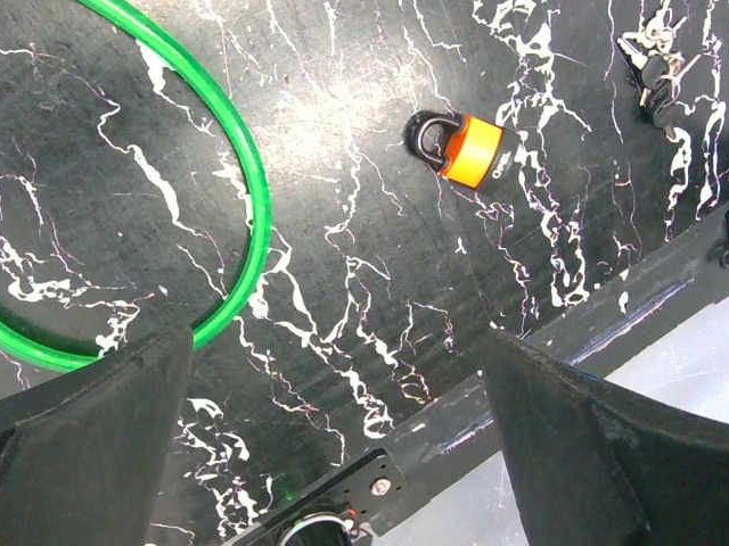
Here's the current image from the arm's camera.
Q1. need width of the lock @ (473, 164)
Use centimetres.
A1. About 4.1 cm.

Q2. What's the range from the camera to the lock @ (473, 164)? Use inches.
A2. Close to 12.9 in.

